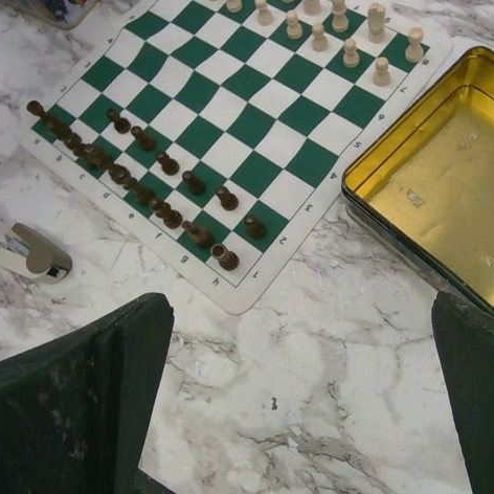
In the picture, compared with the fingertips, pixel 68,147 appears higher.
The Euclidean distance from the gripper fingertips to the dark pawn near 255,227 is 24.8 centimeters.
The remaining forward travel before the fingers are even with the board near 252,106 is 31.0 centimeters.
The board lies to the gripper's left.
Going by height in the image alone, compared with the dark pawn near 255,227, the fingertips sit lower.
